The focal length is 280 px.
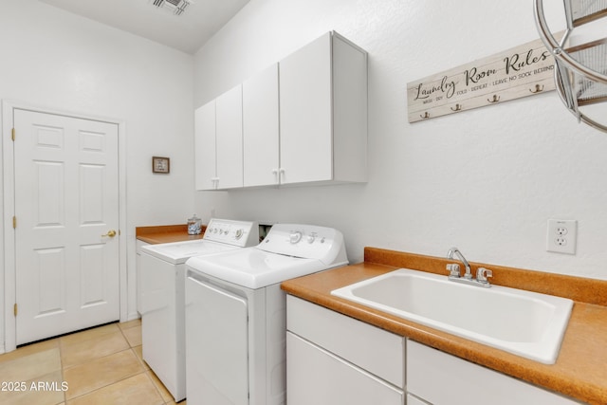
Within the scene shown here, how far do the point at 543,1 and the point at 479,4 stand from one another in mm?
238

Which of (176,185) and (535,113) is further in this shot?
(176,185)

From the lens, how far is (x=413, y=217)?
1.48 m

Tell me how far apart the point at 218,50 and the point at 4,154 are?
6.79ft

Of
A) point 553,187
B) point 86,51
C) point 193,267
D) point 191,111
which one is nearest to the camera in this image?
point 553,187

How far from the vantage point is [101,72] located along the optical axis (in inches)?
110

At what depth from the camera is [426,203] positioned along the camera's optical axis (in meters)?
1.43

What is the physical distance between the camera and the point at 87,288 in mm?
2729

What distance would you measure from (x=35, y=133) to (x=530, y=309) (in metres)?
3.59

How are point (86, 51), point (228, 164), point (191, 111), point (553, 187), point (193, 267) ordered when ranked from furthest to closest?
1. point (191, 111)
2. point (86, 51)
3. point (228, 164)
4. point (193, 267)
5. point (553, 187)

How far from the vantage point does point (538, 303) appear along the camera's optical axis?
1.00 m

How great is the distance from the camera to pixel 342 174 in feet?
4.96

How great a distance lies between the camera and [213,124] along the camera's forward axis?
7.83ft

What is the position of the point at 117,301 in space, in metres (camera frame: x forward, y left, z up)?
(2.89, 1.90, -1.00)

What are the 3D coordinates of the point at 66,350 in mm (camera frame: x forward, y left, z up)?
(2354, 1960, -1226)

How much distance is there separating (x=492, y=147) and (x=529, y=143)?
0.13 m

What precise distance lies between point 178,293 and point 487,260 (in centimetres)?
164

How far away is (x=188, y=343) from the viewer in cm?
161

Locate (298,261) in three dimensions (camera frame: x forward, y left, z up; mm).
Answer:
(1496, 27, -310)

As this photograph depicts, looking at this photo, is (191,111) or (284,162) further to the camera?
(191,111)

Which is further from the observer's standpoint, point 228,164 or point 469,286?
point 228,164

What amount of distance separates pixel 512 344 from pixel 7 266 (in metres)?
3.40

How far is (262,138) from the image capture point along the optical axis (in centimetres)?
187
